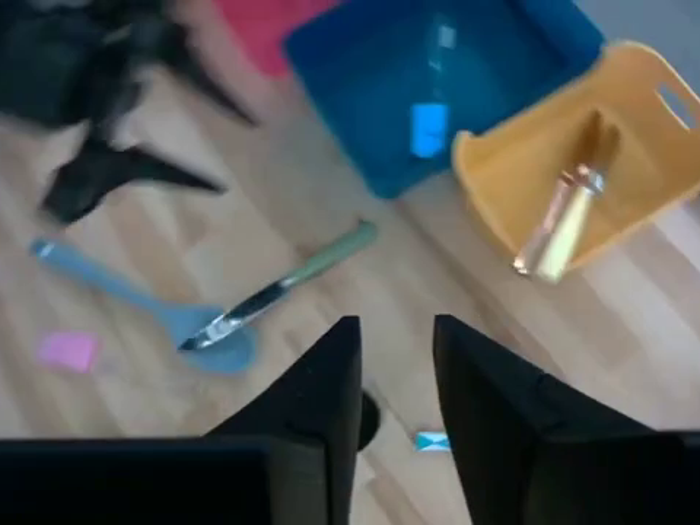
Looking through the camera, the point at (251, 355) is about 0.439 meters away.
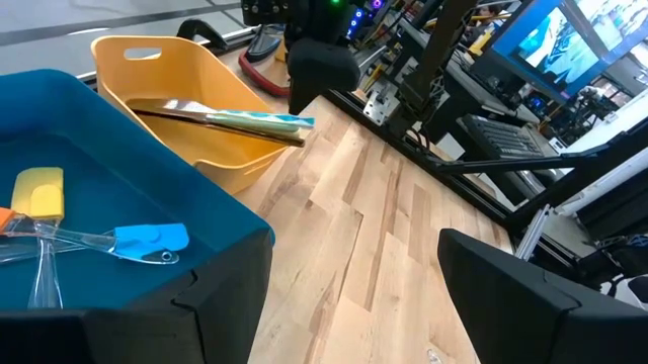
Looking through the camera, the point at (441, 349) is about 0.408 meters away.
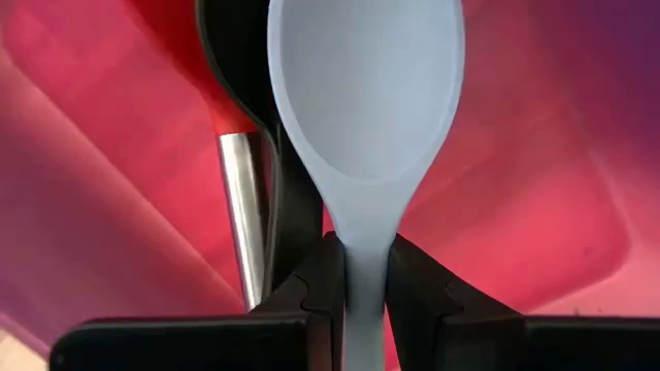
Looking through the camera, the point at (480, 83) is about 0.122 meters away.
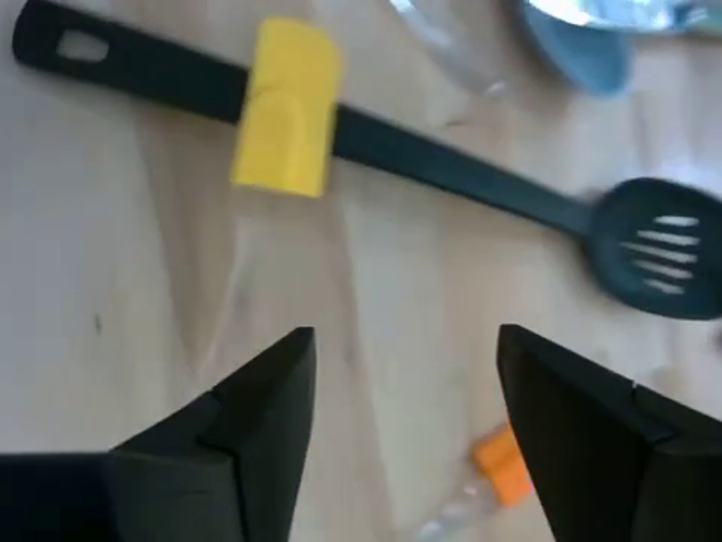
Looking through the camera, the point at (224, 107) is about 0.185 meters away.
